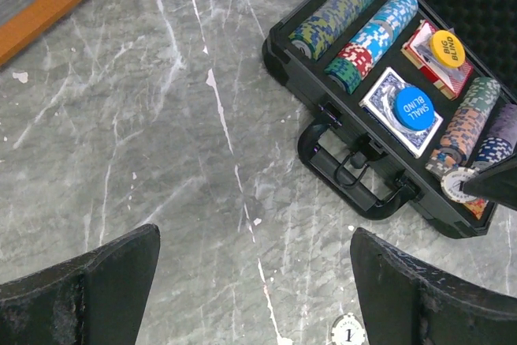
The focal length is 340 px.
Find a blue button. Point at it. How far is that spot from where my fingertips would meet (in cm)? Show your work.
Where the fingertips would meet: pixel (253, 231), depth ≈ 14.9 cm
Blue button: pixel (413, 106), depth ≈ 36.4 cm
Forward = object depth - fingertip depth = 36.4 - 14.9 = 21.5 cm
Right of the fingertips ≈ 16.3 cm
Down from the fingertips ≈ -10.8 cm
Total distance = √(forward² + right² + down²) = √(21.5² + 16.3² + (-10.8)²) = 29.1 cm
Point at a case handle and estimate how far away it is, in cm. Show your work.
Position in the image: (373, 208)
Edge pixels: (336, 192), (367, 154)
Size in pixels = √((367 - 336)² + (192 - 154)²) = 49 px
Physical size ≈ 5.5 cm
Depth = focal length · physical size / size in pixels = 340 · 5.5 / 49 = 38.2 cm
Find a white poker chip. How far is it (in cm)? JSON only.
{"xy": [347, 331], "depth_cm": 35.6}
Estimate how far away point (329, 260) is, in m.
0.372
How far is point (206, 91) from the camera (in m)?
0.370
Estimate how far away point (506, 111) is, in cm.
43.7
